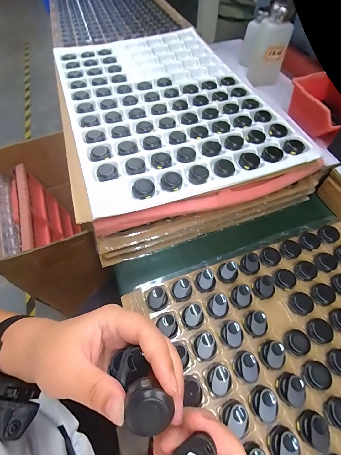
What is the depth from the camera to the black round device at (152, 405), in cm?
14.2
